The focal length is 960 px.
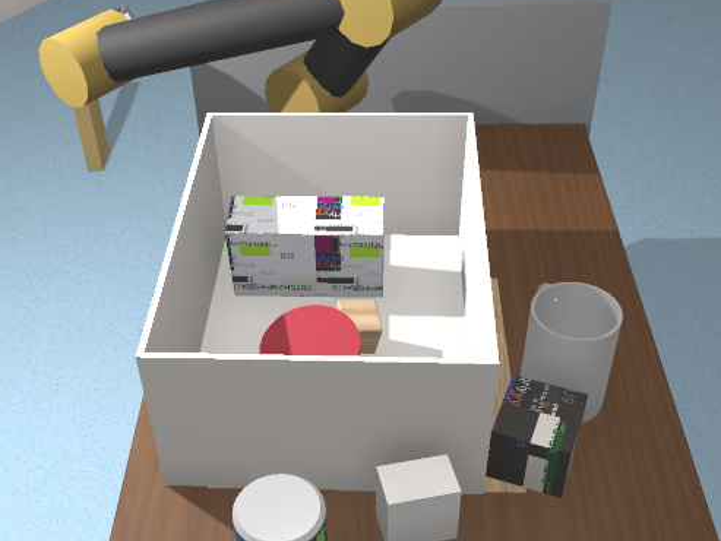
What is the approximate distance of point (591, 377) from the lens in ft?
3.015

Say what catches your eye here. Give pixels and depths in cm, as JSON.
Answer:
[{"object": "block", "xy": [417, 502], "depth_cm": 80.7}, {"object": "mug", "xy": [572, 356], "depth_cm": 89.8}, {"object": "box", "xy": [535, 436], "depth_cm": 86.1}]

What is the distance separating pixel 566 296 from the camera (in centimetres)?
95.8

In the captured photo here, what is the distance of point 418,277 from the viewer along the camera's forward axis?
1134 mm

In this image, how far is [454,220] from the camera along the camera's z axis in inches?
46.48

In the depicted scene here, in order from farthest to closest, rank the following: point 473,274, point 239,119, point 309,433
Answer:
point 239,119 > point 473,274 > point 309,433

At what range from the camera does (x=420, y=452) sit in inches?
33.73

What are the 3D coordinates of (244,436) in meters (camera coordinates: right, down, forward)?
(-0.103, 0.148, 0.851)

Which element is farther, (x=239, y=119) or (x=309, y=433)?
(x=239, y=119)

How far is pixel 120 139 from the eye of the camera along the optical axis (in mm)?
2579

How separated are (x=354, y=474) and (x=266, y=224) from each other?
308 mm

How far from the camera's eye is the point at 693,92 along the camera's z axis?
2.726m

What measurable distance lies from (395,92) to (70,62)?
1.465 feet

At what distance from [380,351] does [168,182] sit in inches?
59.21

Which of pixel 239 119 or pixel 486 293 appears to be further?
pixel 239 119

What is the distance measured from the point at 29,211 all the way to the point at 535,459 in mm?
1779

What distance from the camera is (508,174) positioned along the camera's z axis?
1303 mm

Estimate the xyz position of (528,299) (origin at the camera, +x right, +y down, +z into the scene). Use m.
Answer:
(0.191, 0.033, 1.106)
